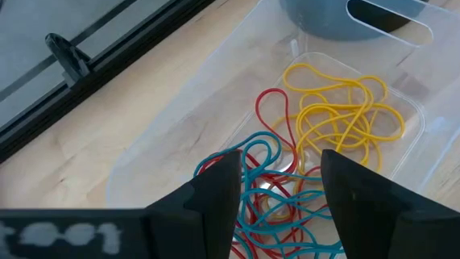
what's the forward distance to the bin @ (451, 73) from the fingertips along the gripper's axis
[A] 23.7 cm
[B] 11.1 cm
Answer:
[B]
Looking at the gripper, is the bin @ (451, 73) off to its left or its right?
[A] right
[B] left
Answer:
[A]
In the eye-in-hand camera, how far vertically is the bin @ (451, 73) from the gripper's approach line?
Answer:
Up by 1.7 cm
